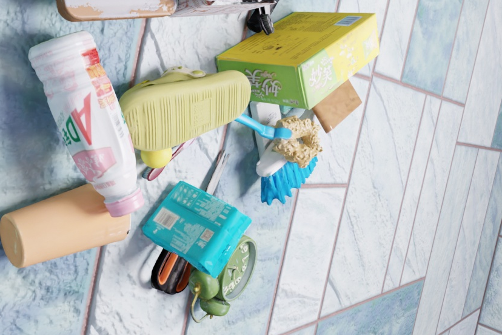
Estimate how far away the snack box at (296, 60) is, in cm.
83.7
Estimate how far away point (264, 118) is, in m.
0.921
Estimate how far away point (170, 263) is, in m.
0.831
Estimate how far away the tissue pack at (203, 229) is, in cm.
74.9
